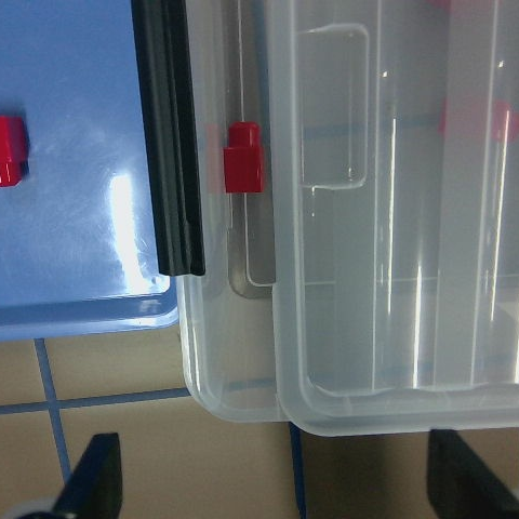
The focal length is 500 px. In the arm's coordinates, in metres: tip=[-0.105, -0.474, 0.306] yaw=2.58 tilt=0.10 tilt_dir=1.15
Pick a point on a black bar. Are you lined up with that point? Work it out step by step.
Black bar: at (160, 29)
Going straight down, the gripper lands at: (242, 253)
Offset right in the picture ≈ -0.043 m
Offset up in the picture ≈ 0.151 m
Picture right, in the arm's axes = (cos(yaw), sin(yaw)) = (cos(2.58), sin(2.58)) = (-0.846, 0.533)
Picture up, in the arm's axes = (-sin(yaw), cos(yaw)) = (-0.533, -0.846)
Move = offset right * picture right + offset up * picture up = -0.043 * (-0.846, 0.533) + 0.151 * (-0.533, -0.846) = (-0.044, -0.151) m
Target = tip + move = (-0.105, -0.474) + (-0.044, -0.151) = (-0.149, -0.625) m
Length of the move = sqrt((-0.044)^2 + (-0.151)^2) = 0.157 m
Lined up (within 0.02 m)? 0.157 >= 0.02, so no
